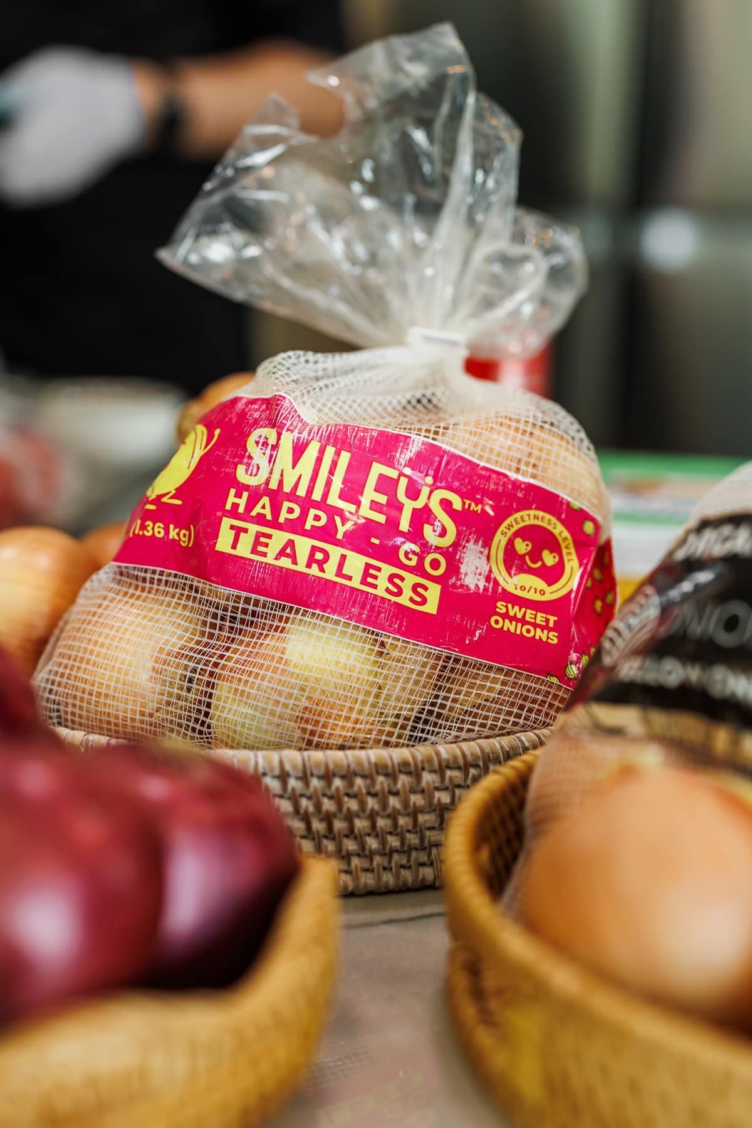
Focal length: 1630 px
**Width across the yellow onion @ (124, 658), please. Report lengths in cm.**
around 8.1 cm

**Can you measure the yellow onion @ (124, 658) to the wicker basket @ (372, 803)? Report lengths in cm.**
around 12.9 cm

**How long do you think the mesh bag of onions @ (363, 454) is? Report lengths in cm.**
around 32.3 cm

